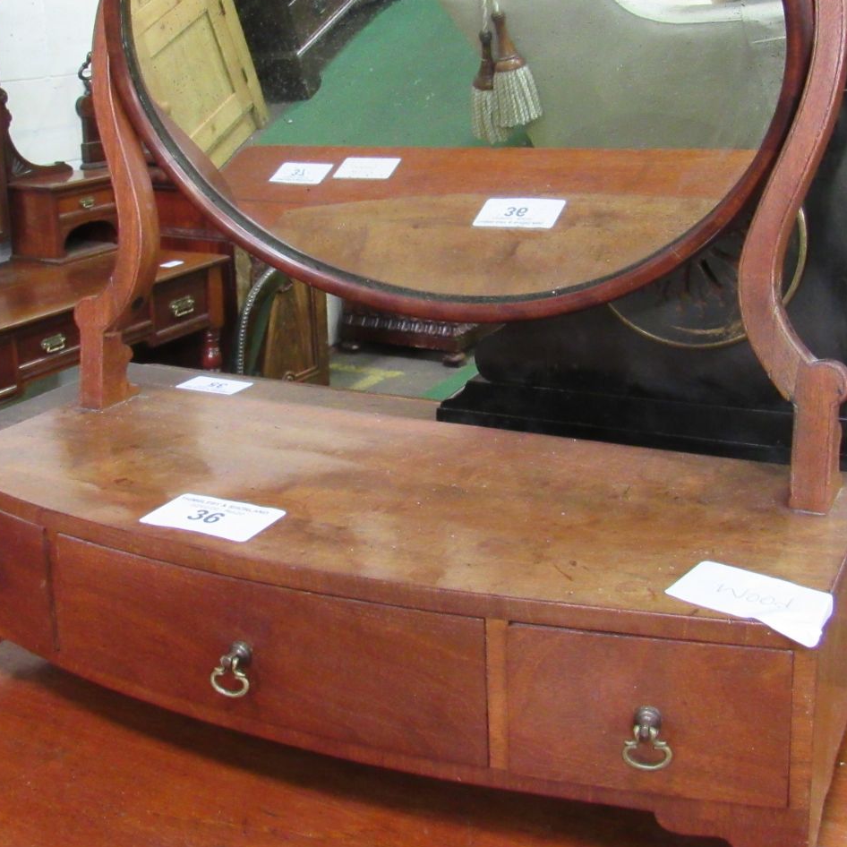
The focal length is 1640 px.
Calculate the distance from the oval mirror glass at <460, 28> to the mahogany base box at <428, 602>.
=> Approximately 33.5 cm
